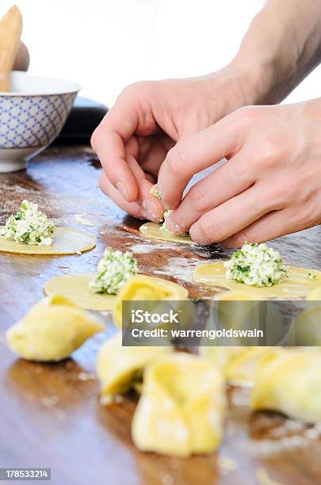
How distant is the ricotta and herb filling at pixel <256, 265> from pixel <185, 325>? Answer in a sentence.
The distance separating pixel <185, 325> and the ricotta and herb filling at pixel <256, 265> is roughly 8.1 centimetres.
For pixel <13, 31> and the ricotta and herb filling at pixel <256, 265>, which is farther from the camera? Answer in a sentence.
Comparing the ricotta and herb filling at pixel <256, 265> and pixel <13, 31>, the more distant object is pixel <13, 31>.
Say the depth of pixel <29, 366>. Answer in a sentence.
Pixel <29, 366> lies at roughly 50.2 centimetres from the camera.
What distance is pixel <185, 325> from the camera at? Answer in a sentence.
The camera sees pixel <185, 325> at a depth of 54.3 centimetres.
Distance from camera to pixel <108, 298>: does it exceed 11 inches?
yes
